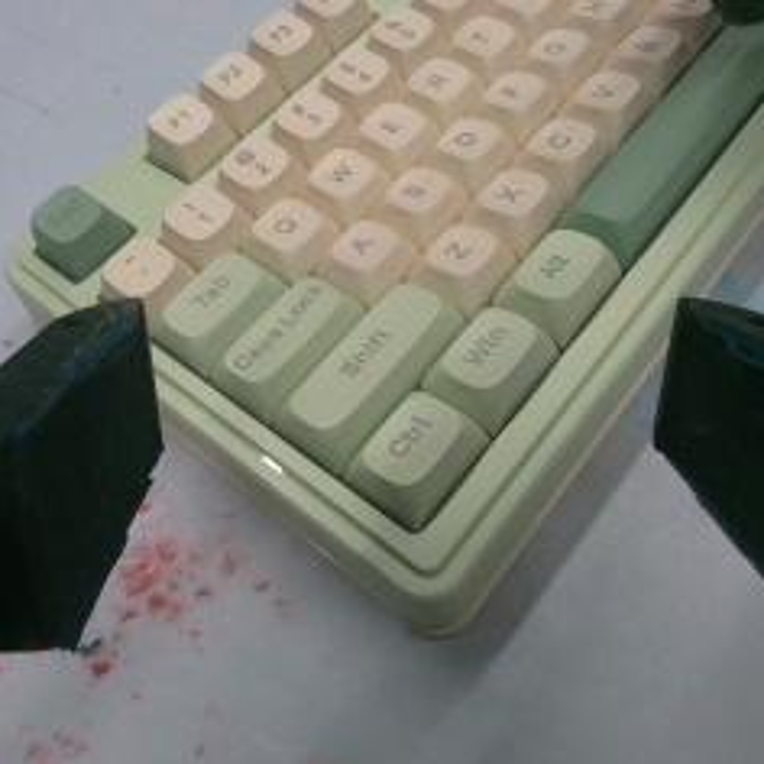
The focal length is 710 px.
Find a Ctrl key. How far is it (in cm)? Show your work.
Pixel: (415, 441)
Edges: (380, 503), (454, 409)
Span in the image = sqrt((454 - 380)**2 + (503 - 409)**2) = 120 px
True span ~ 2.1 cm
Depth = focal length * true span / span in the image = 710 * 2.1 / 120 = 12.4 cm
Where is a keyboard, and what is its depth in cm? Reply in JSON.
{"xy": [448, 305], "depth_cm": 14.1}
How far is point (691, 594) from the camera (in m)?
0.130
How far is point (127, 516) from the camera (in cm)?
9.5
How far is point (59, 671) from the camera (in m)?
0.146
